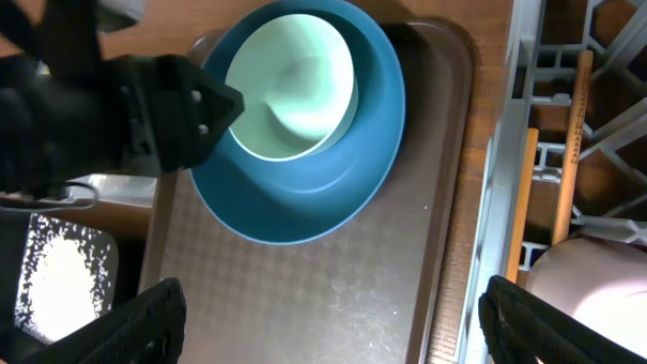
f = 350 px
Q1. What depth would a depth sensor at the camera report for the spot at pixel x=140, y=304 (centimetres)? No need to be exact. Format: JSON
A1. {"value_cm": 8}

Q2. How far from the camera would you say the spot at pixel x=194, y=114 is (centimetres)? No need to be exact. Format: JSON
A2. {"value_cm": 21}

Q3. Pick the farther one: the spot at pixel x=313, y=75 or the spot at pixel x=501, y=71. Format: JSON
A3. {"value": "spot at pixel x=313, y=75"}

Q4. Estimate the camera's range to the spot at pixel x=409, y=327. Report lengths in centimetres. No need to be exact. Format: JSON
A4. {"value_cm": 27}

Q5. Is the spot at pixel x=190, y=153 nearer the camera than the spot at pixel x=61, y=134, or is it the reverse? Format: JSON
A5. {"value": "spot at pixel x=61, y=134"}

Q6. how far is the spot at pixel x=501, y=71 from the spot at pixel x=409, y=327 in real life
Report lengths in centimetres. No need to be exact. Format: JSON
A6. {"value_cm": 21}

